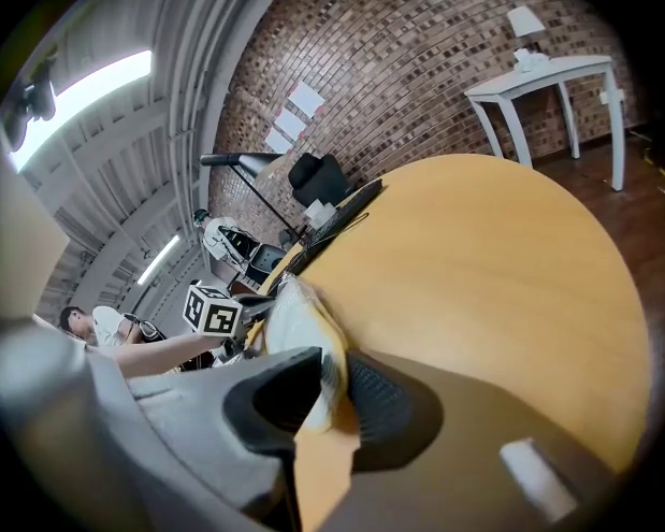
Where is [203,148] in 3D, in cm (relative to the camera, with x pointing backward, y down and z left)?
(-173.8, -174.2, 191.9)

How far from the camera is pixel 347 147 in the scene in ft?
4.235

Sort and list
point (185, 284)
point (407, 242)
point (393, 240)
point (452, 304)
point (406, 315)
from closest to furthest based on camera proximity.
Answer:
point (452, 304)
point (406, 315)
point (407, 242)
point (393, 240)
point (185, 284)

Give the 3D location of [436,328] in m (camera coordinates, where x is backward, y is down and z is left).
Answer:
(-0.101, 0.045, -0.075)

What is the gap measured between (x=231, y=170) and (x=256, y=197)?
547 millimetres

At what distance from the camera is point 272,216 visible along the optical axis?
244.5cm

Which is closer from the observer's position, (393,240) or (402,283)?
(402,283)

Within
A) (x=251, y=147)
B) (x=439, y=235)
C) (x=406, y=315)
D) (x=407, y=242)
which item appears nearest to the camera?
(x=406, y=315)

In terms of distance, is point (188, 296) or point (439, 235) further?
point (188, 296)

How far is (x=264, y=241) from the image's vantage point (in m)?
3.116

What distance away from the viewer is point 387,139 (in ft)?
3.649

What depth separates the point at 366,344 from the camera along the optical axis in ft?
0.452

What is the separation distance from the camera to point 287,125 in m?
1.277

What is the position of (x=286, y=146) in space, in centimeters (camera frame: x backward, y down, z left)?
(-147.1, -126.3, 49.3)

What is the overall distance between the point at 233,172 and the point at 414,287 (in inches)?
108.44

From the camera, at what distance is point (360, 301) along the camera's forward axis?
18.3 centimetres

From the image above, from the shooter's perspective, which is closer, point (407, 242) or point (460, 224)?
point (460, 224)

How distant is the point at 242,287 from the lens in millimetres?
538

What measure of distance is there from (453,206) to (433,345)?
0.161 meters

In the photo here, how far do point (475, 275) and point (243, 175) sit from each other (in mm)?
2626

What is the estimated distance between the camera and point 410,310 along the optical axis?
127 mm

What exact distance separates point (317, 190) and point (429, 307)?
1.435 m

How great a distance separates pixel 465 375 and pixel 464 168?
0.277 m
